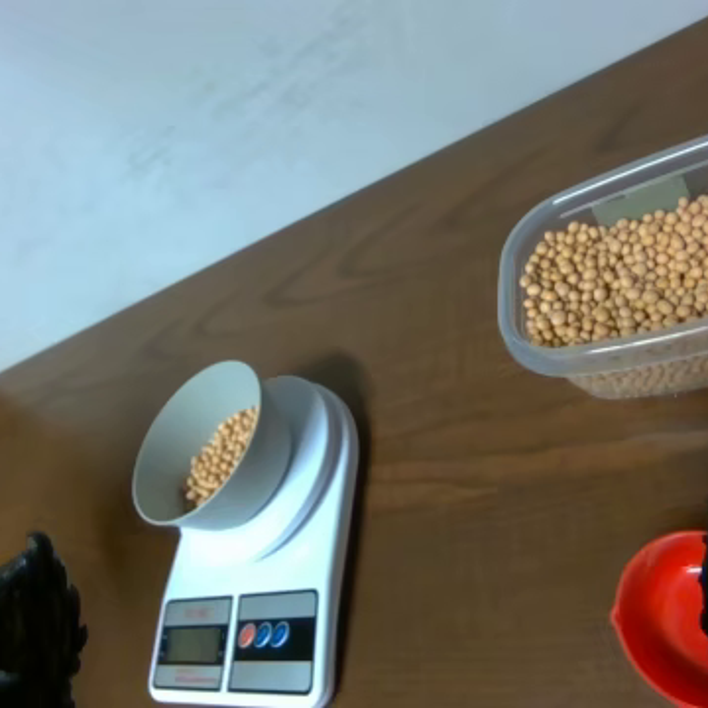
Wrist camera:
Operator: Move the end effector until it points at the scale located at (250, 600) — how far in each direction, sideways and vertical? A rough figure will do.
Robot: Left: 7cm; down: 24cm.
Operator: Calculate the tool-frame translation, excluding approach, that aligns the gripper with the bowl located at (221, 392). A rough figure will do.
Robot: Left: 11cm; down: 15cm.
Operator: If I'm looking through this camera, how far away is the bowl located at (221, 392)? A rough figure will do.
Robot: Approx. 47cm.
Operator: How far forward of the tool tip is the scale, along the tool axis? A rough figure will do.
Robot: Approx. 23cm.
